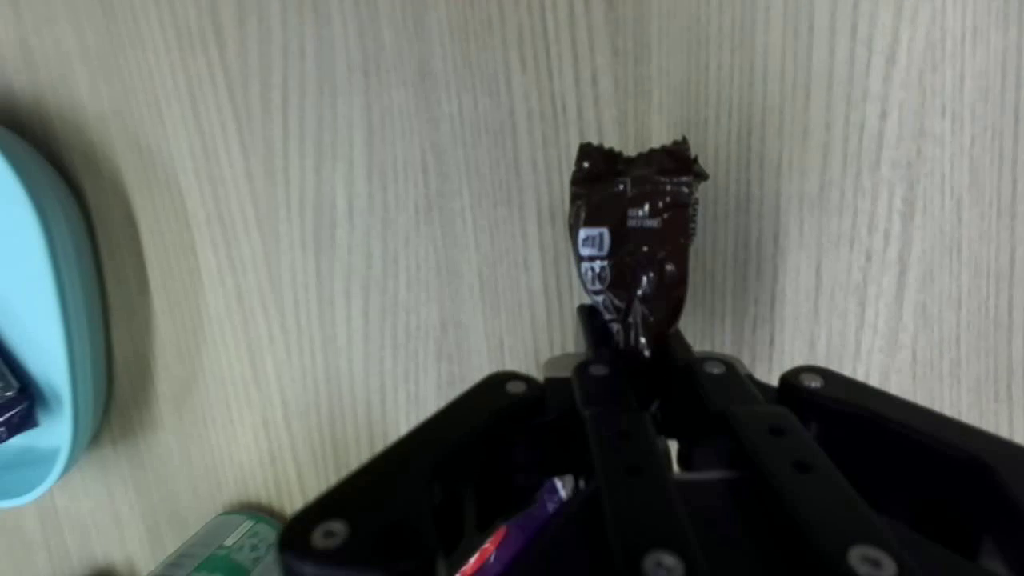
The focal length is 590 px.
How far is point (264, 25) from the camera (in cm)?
22.3
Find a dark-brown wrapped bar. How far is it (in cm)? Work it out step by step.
Position in the image: (637, 239)
Edge pixels: (570, 230), (689, 252)
Span in the image = √((689 − 570)² + (252 − 230)²) = 121 px
True span ≈ 2.8 cm
Depth = focal length × true span ÷ span in the image = 590 × 2.8 ÷ 121 = 13.7 cm
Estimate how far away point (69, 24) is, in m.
0.243
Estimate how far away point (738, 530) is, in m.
0.085
